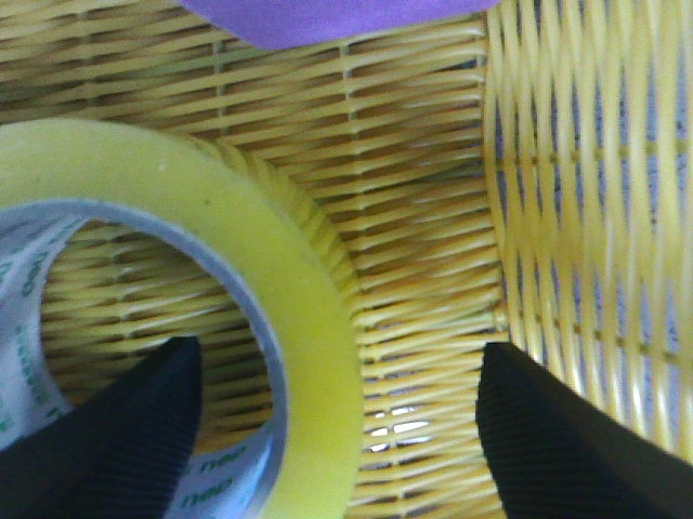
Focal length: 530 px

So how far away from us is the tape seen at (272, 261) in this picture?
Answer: 4.1 inches
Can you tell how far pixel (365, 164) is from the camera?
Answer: 5.8 inches
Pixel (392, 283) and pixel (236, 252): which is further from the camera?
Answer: pixel (392, 283)
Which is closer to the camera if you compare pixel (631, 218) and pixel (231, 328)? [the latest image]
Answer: pixel (631, 218)
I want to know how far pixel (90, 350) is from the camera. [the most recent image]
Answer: 6.1 inches
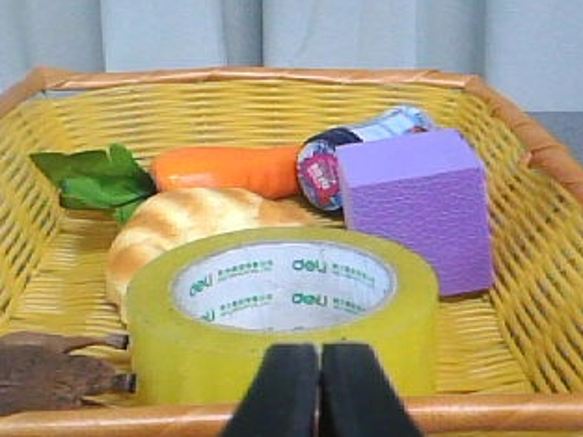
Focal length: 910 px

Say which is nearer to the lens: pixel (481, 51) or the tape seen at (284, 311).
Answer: the tape seen at (284, 311)
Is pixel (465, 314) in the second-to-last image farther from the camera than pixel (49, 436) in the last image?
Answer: no
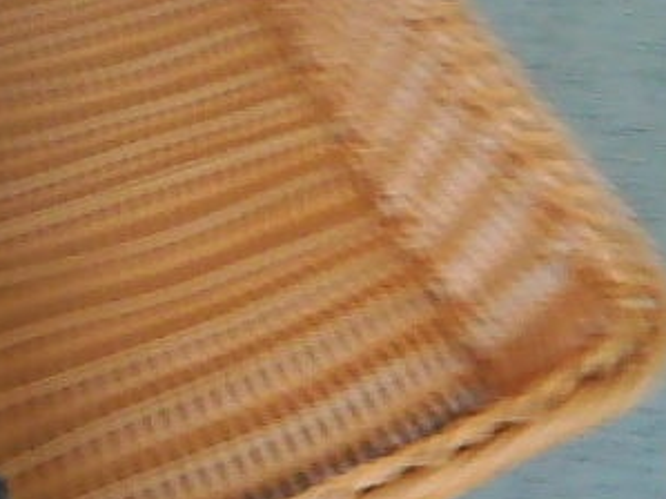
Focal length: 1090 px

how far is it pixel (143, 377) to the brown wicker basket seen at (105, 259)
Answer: 1.9 inches
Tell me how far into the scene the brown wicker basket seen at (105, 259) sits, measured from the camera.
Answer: 14.1 inches
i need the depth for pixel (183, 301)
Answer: 13.7 inches
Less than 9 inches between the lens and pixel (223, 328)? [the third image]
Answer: no
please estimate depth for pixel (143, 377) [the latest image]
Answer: 13.0 inches
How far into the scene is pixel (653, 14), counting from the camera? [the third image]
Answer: 17.4 inches
